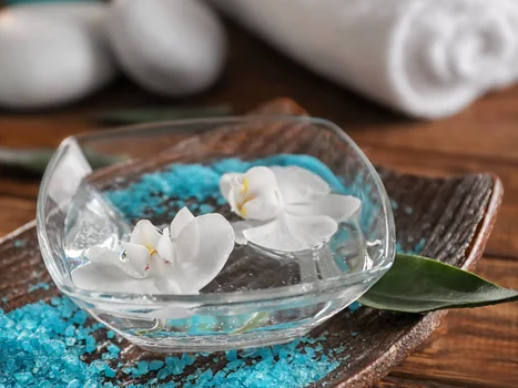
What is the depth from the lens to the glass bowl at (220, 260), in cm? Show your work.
Opposite edges: (38, 244), (394, 224)
Physical span parallel to the image plane ≈ 12.7 cm
Span in pixels = √((394 − 38)² + (244 − 224)²) = 357 px
Focal length ≈ 1630 px
Distance from the camera = focal length × physical span ÷ span in pixels = 1630 × 12.7 ÷ 357 = 58.0 cm
